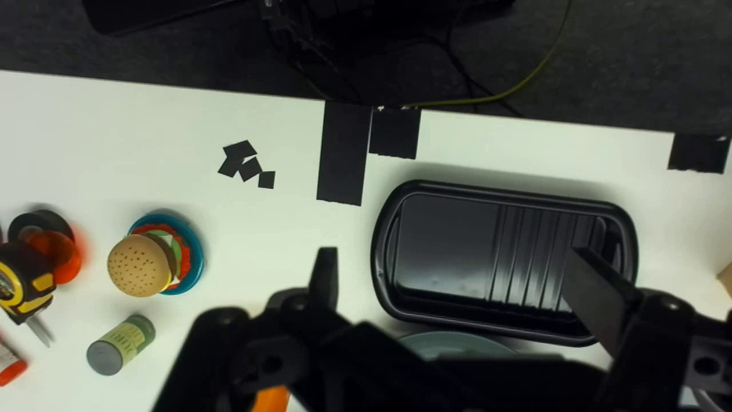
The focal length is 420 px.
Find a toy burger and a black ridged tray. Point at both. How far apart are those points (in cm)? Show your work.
Toy burger: pixel (140, 265), depth ≈ 43.2 cm
Black ridged tray: pixel (445, 246), depth ≈ 44.6 cm
Gap in the image plane ≈ 31.7 cm
Depth gap = 44.6 - 43.2 = 1.4 cm
Straight-line distance = √(gap in the image plane² + depth gap²) = √(31.7² + 1.4²) = 31.7 cm
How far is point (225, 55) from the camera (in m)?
1.236
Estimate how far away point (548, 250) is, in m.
0.432
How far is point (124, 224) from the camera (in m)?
0.497
